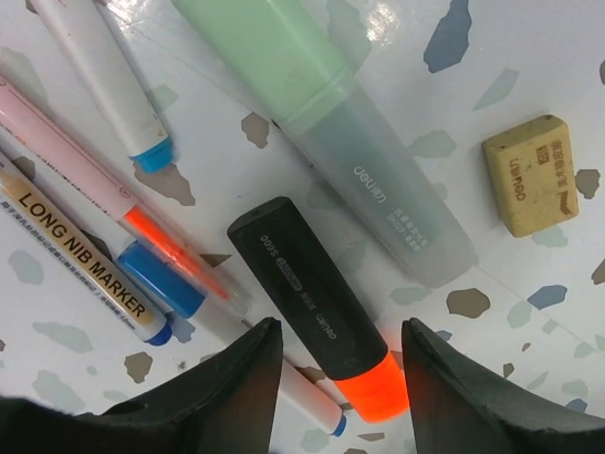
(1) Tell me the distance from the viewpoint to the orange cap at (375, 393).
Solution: 17.6 centimetres
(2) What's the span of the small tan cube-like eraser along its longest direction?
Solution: 3.3 centimetres
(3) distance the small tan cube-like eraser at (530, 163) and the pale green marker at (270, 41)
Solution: 8.0 centimetres
